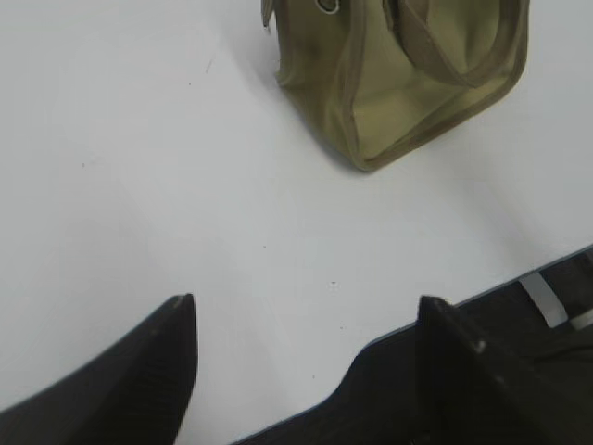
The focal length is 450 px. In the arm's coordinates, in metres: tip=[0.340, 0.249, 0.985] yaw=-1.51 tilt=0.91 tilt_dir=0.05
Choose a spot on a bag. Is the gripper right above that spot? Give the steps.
Bag: pixel (382, 74)
Where the gripper would land: (295, 422)
Gap right in the picture ≈ 0.062 m
Gap up in the picture ≈ 0.226 m
Picture right, in the arm's axes = (cos(yaw), sin(yaw)) = (cos(-1.51), sin(-1.51)) = (0.061, -0.998)
Picture up, in the arm's axes = (-sin(yaw), cos(yaw)) = (0.998, 0.061)
Move = gap right · picture right + gap up · picture up = 0.062 · (0.061, -0.998) + 0.226 · (0.998, 0.061) = (0.229, -0.048) m
Target = tip + move = (0.340, 0.249) + (0.229, -0.048) = (0.569, 0.201) m
Distance to move = √(0.229² + (-0.048)²) = 0.234 m
Lined up (within 0.02 m)? 0.234 ≥ 0.02, so no
